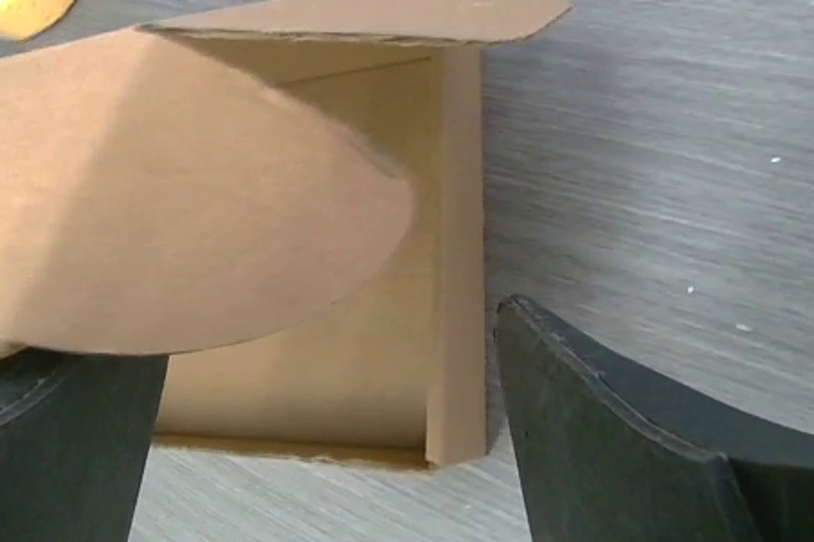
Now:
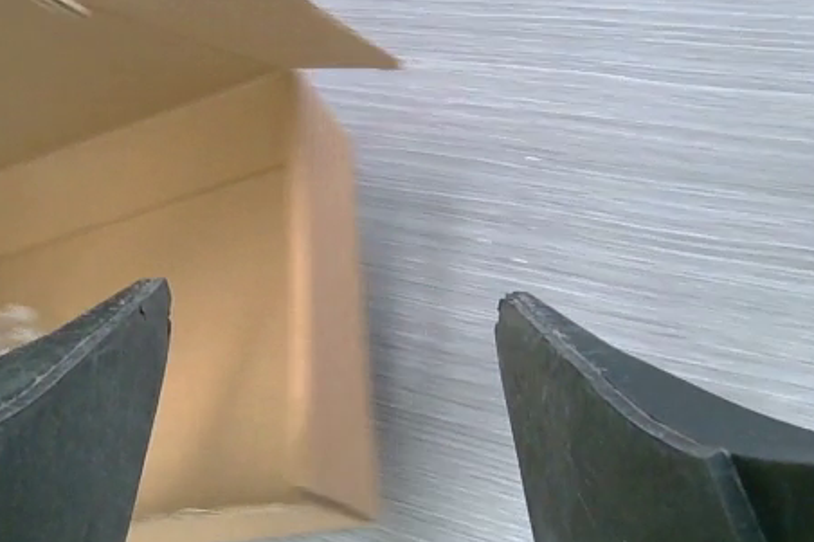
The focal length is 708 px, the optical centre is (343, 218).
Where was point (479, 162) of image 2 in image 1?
[688, 160]
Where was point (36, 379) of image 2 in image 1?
on the gripper
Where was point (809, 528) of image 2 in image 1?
on the gripper
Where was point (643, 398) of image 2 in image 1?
on the gripper
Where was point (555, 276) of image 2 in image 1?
[792, 354]
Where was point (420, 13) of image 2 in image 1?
out of view
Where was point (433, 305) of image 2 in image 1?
hidden
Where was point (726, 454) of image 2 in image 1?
on the gripper
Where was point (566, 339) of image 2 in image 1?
on the gripper
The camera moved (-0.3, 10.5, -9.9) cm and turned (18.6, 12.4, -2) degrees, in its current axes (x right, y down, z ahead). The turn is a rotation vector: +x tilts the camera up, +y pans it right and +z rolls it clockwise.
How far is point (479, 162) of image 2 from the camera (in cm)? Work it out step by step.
Same point in image 1: (688, 160)
Lens distortion: small
Without the rotation = (688, 160) rotated by (-18.6, -12.4, 2) degrees = (518, 399)
Disparity in y = 399 - 162 = 237 px
Pixels from centre = 399 - 218 = 181 px
Depth = (focal length * move down - pixels from centre * move ahead) / disparity = (708 * 10.5 - 181 * (-9.9)) / 237 = (7434 - (-1791.9)) / 237 = 9225.9 / 237 = 38.9 cm
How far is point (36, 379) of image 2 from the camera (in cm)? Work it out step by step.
Same point in image 1: it moves with the camera, so can't triangulate
Depth by eye ≈ 9.2 cm
